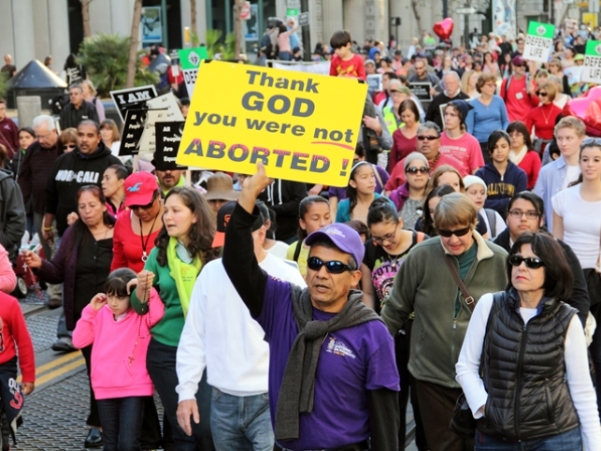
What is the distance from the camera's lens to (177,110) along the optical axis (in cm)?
2155

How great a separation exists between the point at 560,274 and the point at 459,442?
233 cm

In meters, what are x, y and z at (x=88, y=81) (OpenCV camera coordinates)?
(-3.29, -2.22, 34.88)

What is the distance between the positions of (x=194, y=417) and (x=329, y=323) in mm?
2281

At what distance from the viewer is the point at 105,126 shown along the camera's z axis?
23.9 m

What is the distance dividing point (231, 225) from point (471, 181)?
8.13 m

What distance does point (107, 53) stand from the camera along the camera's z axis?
48.3 m

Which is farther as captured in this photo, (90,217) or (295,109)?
(90,217)

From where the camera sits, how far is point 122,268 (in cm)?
1397

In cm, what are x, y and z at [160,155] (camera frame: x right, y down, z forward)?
(-113, -56, 1814)

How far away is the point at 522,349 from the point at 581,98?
47.0 feet

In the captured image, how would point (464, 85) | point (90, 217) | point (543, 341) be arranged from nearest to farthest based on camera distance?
1. point (543, 341)
2. point (90, 217)
3. point (464, 85)

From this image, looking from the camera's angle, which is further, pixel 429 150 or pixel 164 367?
pixel 429 150

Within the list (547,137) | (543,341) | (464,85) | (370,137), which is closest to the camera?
(543,341)

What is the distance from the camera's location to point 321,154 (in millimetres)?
9435

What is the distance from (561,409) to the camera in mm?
9408

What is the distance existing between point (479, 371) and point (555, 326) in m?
0.46

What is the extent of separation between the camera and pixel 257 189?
8424 millimetres

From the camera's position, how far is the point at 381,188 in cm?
2017

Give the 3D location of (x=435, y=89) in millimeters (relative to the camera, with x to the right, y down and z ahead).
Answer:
(2773, -2802, 46304)

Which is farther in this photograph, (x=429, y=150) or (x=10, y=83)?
(x=10, y=83)

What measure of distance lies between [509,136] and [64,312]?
659cm

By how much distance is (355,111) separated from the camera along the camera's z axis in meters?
9.68
